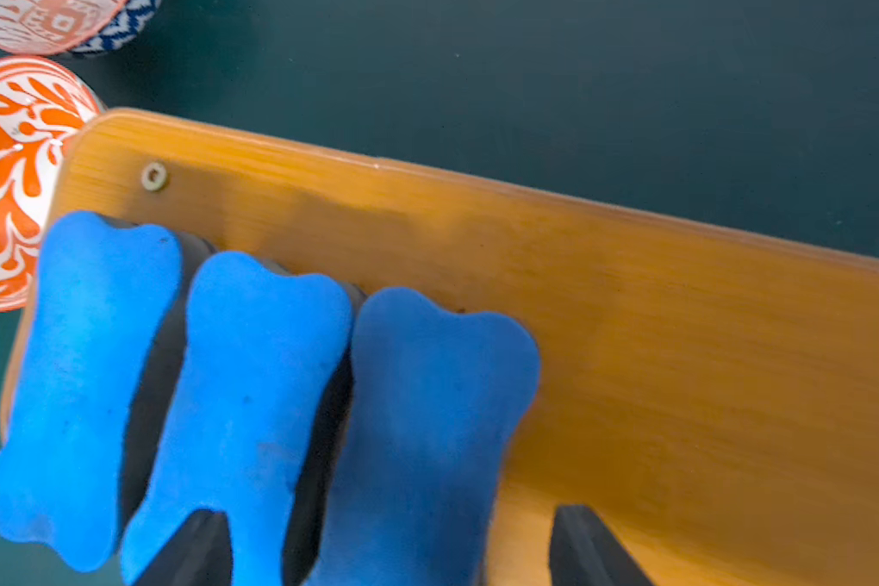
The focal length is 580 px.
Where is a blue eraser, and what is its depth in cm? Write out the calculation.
Position in the image: (416, 476)
Edges: (329, 491), (489, 527)
Span in the image = √((489 − 329)² + (527 − 491)²) = 164 px
Physical span ≈ 2.9 cm
Distance = focal length × physical span ÷ span in the image = 580 × 2.9 ÷ 164 = 10.3 cm
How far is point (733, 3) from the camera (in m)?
0.269
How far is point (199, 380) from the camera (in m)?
0.117
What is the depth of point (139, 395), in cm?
12.6
